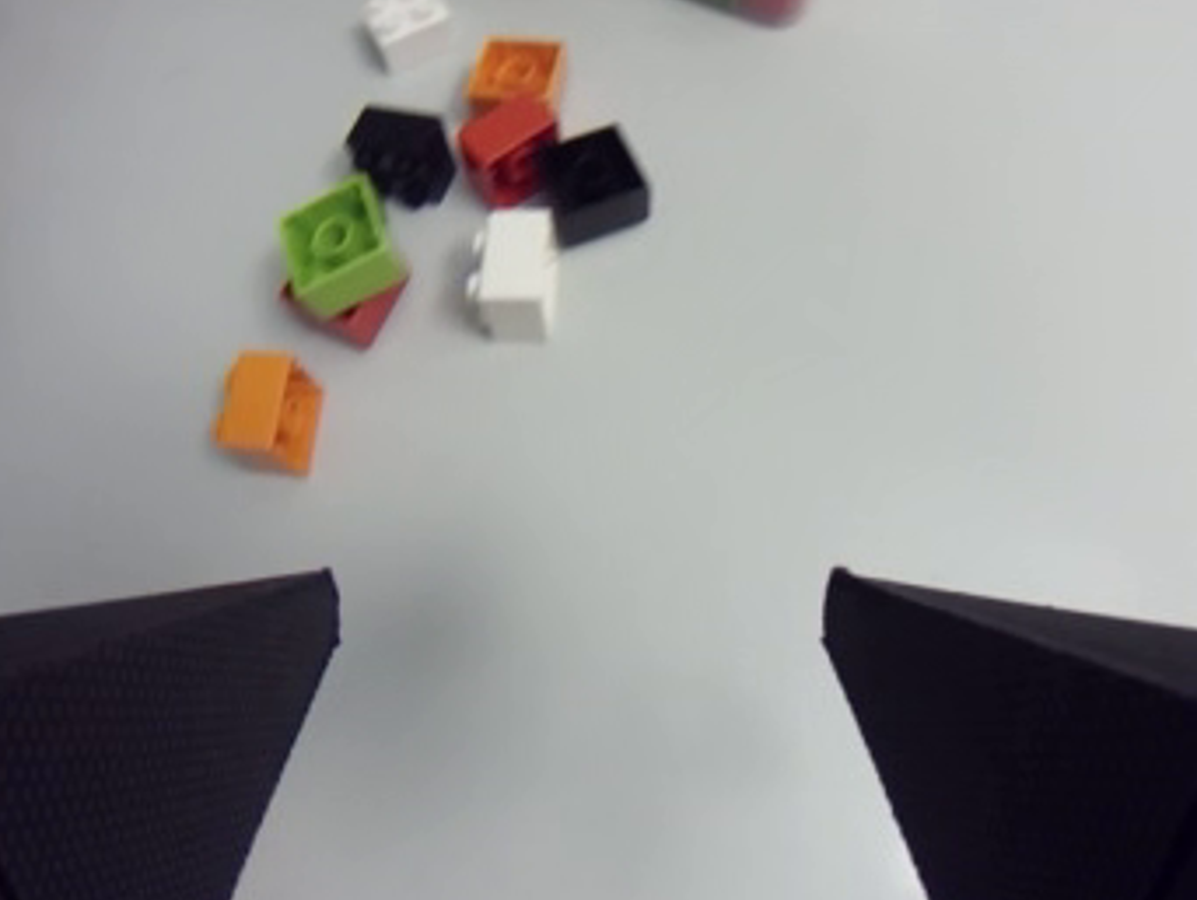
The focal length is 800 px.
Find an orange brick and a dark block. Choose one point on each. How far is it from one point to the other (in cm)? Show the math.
Orange brick: at (267, 411), depth: about 22.8 cm
Dark block: at (596, 183), depth: about 26.2 cm
Difference in the image plane: about 12.5 cm
Depth difference = 26.2 - 22.8 = 3.4 cm
Distance = sqrt(difference in the image plane^2 + depth difference^2) = sqrt(12.5^2 + 3.4^2) = 13.0 cm
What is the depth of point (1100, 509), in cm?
23.1
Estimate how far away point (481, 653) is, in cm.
22.8
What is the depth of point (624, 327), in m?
0.266
